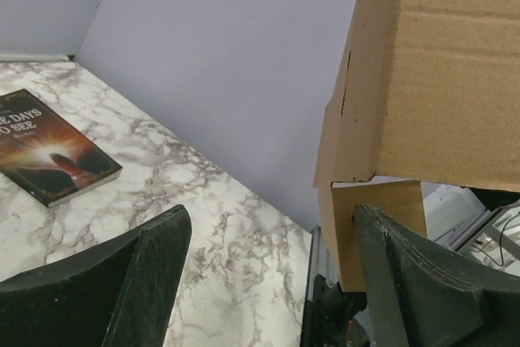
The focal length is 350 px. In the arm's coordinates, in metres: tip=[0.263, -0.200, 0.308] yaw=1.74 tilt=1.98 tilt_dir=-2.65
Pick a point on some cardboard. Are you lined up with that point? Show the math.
Cardboard: at (450, 94)
Going straight down, the gripper lands at: (271, 211)
Offset right in the image ≈ 0.017 m
Offset up in the image ≈ -0.021 m, after correcting for the viewing angle (in raw pixels, the point is above the landing spot)
Image right, in the arm's axes = (cos(yaw), sin(yaw)) = (cos(1.74), sin(1.74)) = (-0.168, 0.986)
Image up, in the arm's axes = (-sin(yaw), cos(yaw)) = (-0.986, -0.168)
Move = offset right * image right + offset up * image up = 0.017 * (-0.168, 0.986) + (-0.021) * (-0.986, -0.168) = (0.018, 0.020) m
Target = tip + move = (0.263, -0.200) + (0.018, 0.020) = (0.281, -0.180) m
Length of the move = sqrt(0.018^2 + 0.020^2) = 0.027 m
Lined up (within 0.02 m)? 0.027 >= 0.02, so no
